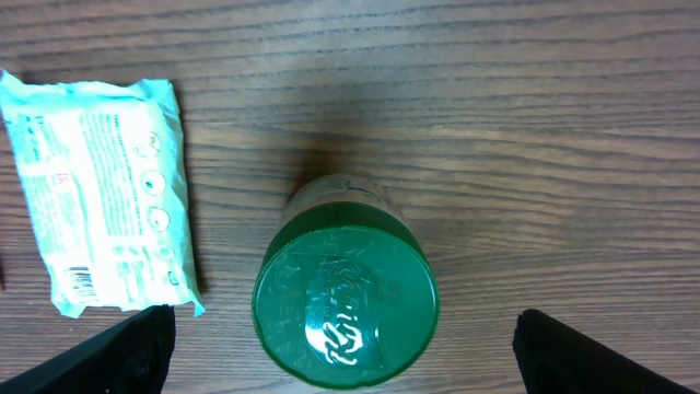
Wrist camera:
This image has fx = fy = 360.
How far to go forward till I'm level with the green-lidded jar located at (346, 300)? Around 1.5 cm
